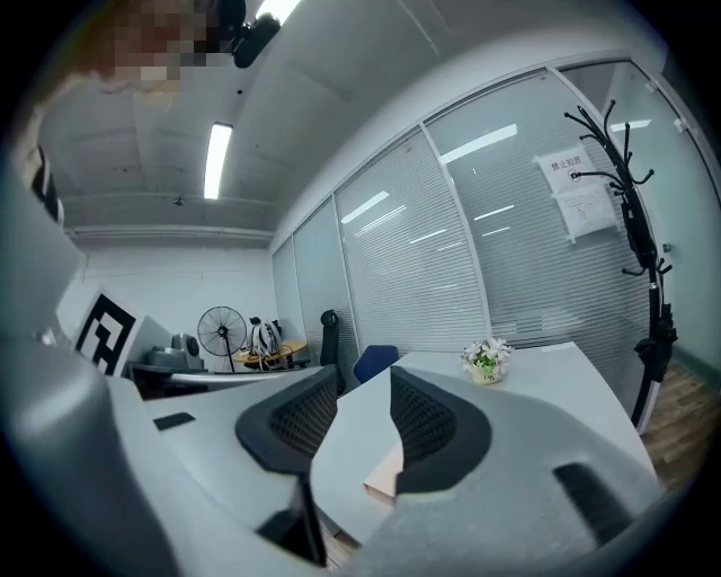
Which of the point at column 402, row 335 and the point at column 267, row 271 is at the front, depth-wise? the point at column 402, row 335
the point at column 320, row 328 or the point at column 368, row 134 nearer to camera the point at column 368, row 134
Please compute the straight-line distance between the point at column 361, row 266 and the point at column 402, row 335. 2.2 ft
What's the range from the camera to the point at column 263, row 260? 10.5 ft
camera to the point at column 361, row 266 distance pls 4.8 ft
